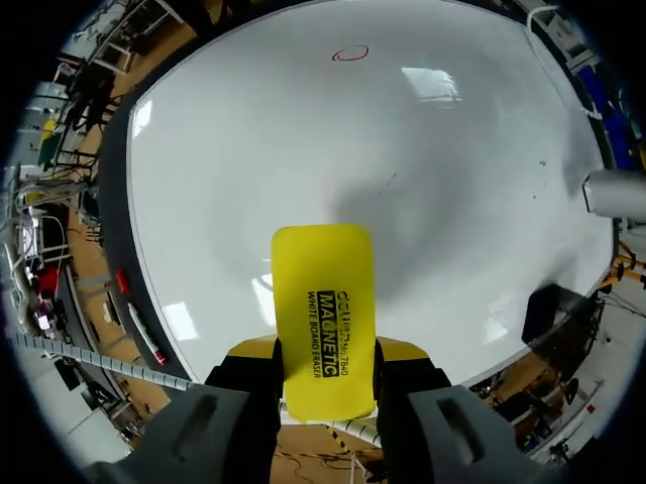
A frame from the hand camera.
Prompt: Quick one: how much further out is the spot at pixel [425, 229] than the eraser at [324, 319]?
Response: 0.087 meters.

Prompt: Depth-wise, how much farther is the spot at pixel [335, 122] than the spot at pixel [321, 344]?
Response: 0.086 meters.

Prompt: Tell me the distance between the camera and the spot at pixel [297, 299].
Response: 0.090 meters.

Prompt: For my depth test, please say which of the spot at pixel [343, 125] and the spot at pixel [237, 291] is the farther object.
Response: The spot at pixel [237, 291].

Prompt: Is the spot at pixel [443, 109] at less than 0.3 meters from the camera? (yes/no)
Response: Yes.

